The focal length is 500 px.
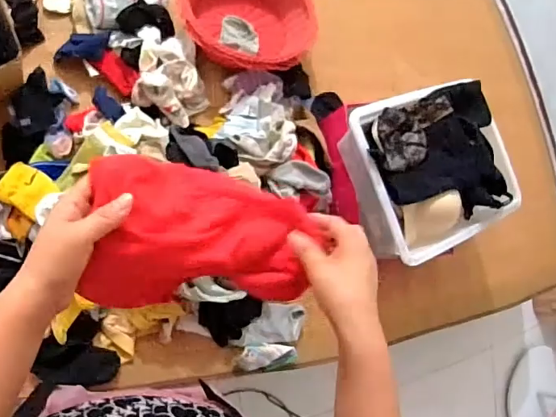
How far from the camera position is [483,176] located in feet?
2.90

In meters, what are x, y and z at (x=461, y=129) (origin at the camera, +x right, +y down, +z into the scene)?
(0.348, -0.146, 0.879)

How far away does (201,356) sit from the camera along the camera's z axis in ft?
2.80

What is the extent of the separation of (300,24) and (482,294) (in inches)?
28.59

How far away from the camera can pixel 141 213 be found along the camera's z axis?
42.5cm

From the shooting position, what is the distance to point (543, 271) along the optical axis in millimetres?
1201

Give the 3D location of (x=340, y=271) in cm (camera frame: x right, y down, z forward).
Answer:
(6.0, 5.8, 46.3)

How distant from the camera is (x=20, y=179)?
0.73 m

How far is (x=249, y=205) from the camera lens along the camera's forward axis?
0.51 meters

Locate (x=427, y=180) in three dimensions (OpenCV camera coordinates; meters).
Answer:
(0.261, -0.049, 0.835)

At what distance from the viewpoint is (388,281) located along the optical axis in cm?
100.1

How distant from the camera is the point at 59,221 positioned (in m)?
0.38

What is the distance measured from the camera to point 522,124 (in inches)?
51.59
